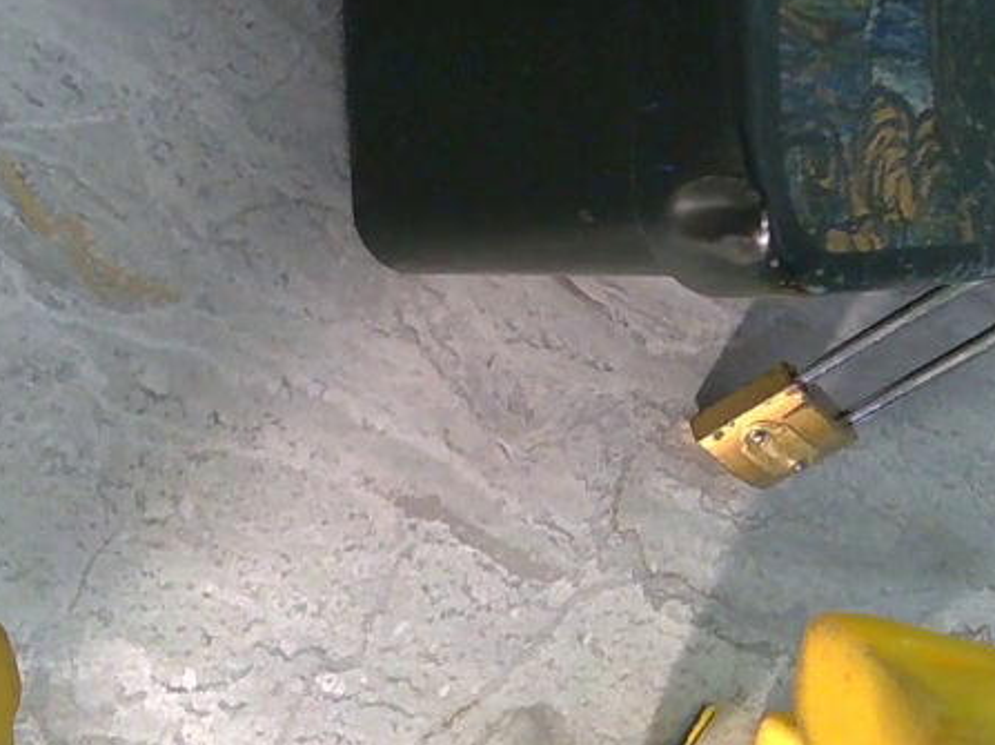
Query: Does the right side of the frame lie nearer to the tiny brass padlock located at 769,425 than the left side does?
[A] no
[B] yes
Result: B
Query: Assuming x increases rightward, does the tiny brass padlock located at 769,425 have a smaller x-coordinate than the image's centre pixel?
[A] yes
[B] no
Result: B
Query: If the image is split into two equal columns numbered 0 and 1 from the right, which holds the painted box located at 924,27, column 1 or column 0?
[A] column 1
[B] column 0
Result: B
